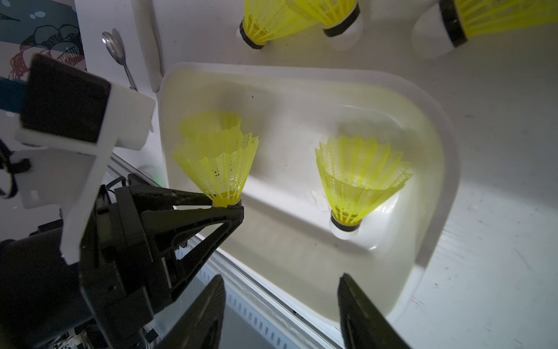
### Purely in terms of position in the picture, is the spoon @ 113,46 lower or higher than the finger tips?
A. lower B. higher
B.

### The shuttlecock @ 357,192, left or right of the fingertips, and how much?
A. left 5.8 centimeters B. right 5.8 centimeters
B.

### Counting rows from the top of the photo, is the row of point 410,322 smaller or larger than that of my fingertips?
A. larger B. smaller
A.

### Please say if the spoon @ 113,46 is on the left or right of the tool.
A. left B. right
A.

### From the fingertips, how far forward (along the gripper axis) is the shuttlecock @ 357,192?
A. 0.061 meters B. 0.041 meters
A.

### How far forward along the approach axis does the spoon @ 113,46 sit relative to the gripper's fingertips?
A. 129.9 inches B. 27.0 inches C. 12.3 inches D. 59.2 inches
C.

